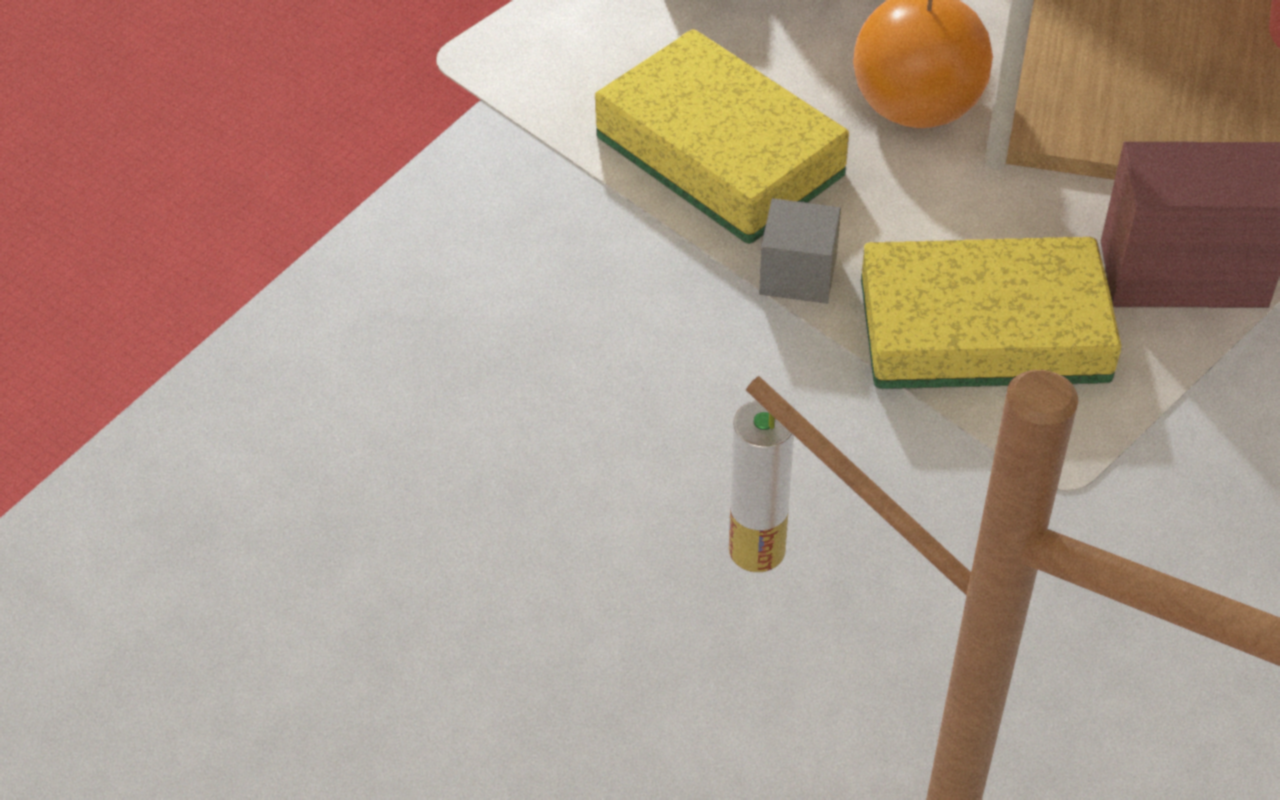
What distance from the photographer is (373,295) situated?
3.244 ft

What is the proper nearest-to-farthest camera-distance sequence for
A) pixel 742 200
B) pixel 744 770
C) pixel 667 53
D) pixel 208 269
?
pixel 744 770, pixel 742 200, pixel 667 53, pixel 208 269

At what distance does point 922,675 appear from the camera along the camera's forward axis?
0.847 m

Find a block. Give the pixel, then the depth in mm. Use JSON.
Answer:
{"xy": [799, 251], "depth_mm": 955}

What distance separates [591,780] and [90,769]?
204 mm

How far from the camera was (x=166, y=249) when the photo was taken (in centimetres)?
222.9

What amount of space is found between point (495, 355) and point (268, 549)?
147mm

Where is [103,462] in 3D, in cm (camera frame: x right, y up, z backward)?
(-24.5, -2.9, -92.5)

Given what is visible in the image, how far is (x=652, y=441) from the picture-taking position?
0.929 meters

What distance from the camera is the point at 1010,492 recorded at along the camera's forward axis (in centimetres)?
51.5

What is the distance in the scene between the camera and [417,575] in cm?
88.3

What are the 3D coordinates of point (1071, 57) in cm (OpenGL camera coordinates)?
(22.9, 18.2, -107.5)

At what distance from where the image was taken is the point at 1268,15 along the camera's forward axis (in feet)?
3.590

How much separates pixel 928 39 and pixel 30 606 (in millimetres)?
505

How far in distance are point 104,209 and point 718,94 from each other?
139.7 cm

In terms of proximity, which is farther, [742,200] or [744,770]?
[742,200]

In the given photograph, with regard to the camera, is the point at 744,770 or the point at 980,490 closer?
the point at 744,770

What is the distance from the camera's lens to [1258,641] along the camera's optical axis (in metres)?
0.486
